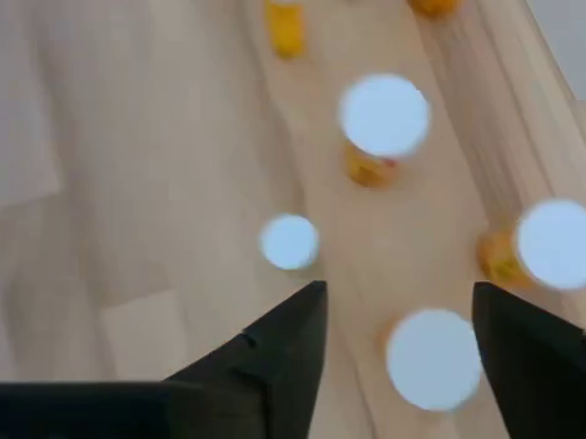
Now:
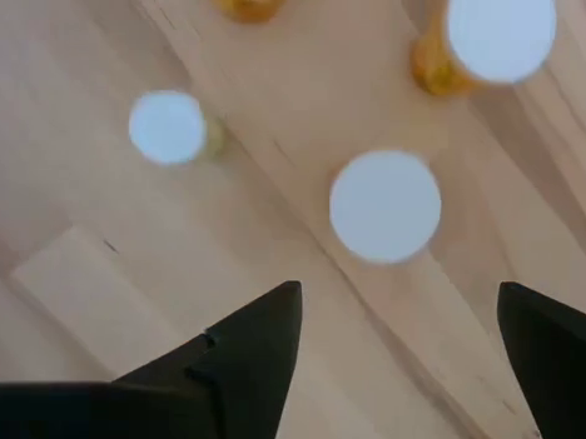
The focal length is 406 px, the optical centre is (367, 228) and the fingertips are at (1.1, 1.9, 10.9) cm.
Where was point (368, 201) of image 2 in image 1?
[422, 352]
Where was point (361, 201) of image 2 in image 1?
[416, 350]
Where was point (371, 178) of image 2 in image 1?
[430, 332]
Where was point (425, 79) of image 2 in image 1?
[487, 264]
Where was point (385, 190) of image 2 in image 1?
[438, 346]
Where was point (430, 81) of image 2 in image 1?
[491, 268]
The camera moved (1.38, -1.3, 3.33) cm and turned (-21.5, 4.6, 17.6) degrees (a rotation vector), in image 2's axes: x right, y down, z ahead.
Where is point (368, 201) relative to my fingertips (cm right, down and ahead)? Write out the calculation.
Same point in image 1: (422, 352)
Lens distortion: small
Corrected for the turn = (422, 352) rotated by (21.5, -4.6, -17.6) degrees = (398, 181)
Disparity in x = 398 - 368 = 30 px
Pixels from centre = 398 - 367 = 31 px
Depth = (focal length * move right - pixels from centre * move ahead) / disparity = (406 * 1.38 - 31 * 3.33) / 30 = (560.28 - 103.23) / 30 = 457.05 / 30 = 15.2 cm
Right of the camera = (x - centre x) * depth / focal length = (368 - 367) * 15.2 / 406 = 0.0 cm
Down from the camera = (y - centre y) * depth / focal length = (201 - 228) * 15.2 / 406 = -1.0 cm
From the fingertips = (right, down, depth) - fingertips = (0.0, -1.0, 15.2) - (1.1, 1.9, 10.9) = (-1.1, -2.9, 4.3) cm
Between the fingers? no
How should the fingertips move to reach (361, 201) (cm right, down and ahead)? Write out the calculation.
Same point in image 1: (416, 350)
Lens distortion: small
Corrected for the turn = (416, 350) rotated by (21.5, -4.6, -17.6) degrees = (392, 181)
Disparity in x = 392 - 361 = 31 px
Pixels from centre = 392 - 367 = 25 px
Depth = (focal length * move right - pixels from centre * move ahead) / disparity = (406 * 1.38 - 25 * 3.33) / 31 = (560.28 - 83.25) / 31 = 477.03 / 31 = 15.4 cm
Right of the camera = (x - centre x) * depth / focal length = (361 - 367) * 15.4 / 406 = -0.2 cm
Down from the camera = (y - centre y) * depth / focal length = (201 - 228) * 15.4 / 406 = -1.0 cm
From the fingertips = (right, down, depth) - fingertips = (-0.2, -1.0, 15.4) - (1.1, 1.9, 10.9) = (-1.3, -2.9, 4.5) cm
Between the fingers? no
